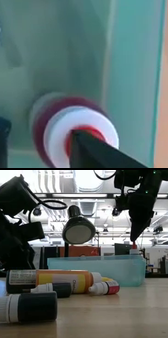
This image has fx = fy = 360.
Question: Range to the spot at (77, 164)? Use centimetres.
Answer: 10.5

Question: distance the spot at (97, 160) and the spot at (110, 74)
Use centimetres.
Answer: 15.4

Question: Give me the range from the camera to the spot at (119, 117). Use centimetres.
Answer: 24.2

